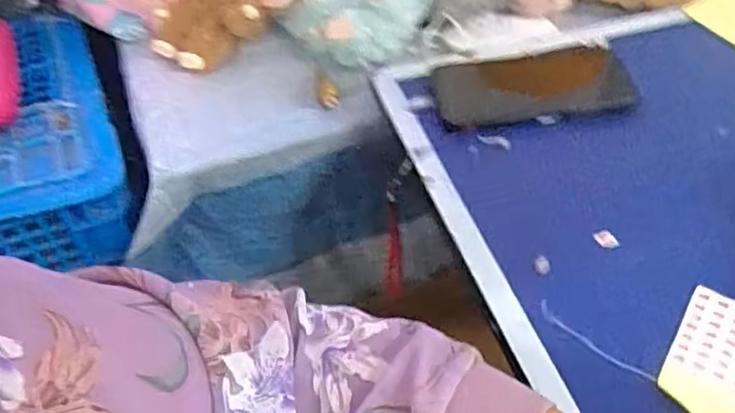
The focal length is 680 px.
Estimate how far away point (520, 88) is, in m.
0.58
